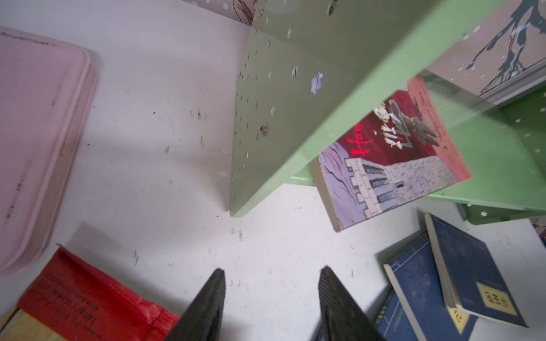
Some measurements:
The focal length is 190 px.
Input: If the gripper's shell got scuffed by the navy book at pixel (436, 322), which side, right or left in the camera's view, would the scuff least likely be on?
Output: left
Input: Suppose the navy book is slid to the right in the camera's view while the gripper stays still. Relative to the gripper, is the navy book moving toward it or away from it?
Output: away from it
